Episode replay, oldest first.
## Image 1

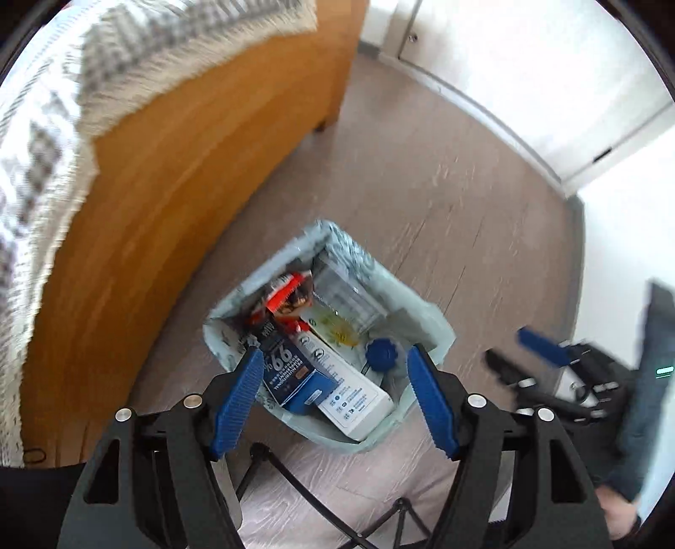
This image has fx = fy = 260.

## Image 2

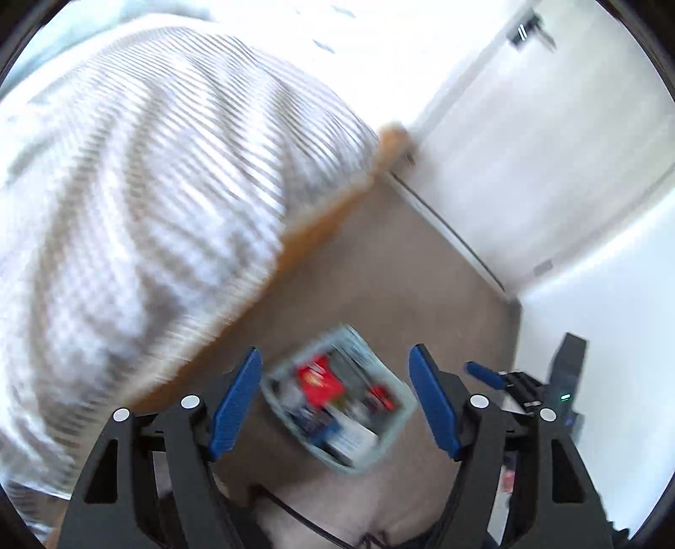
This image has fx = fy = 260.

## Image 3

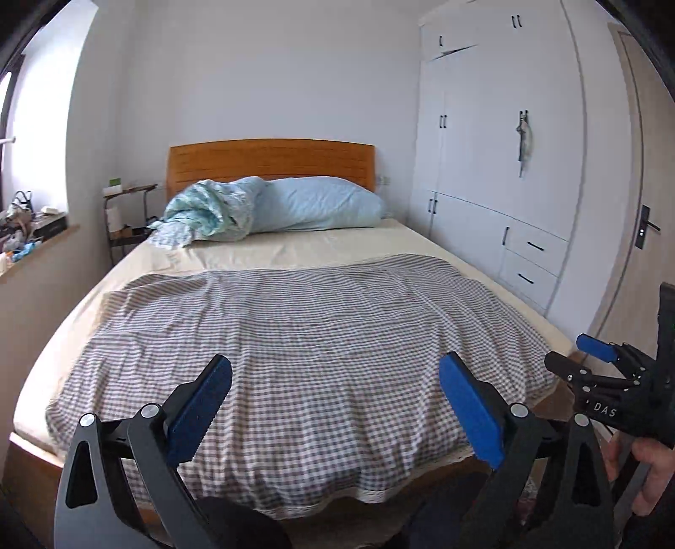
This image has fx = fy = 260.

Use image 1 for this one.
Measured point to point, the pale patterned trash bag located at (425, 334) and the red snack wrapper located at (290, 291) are 18.5 cm apart.
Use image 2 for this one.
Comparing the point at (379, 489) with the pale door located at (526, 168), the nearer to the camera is the point at (379, 489).
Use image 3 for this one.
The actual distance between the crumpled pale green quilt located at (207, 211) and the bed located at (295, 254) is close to 51.2 cm.
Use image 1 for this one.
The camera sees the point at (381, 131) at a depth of 61.8 cm.
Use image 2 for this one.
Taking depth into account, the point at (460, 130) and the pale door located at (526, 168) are 29.5 cm apart.
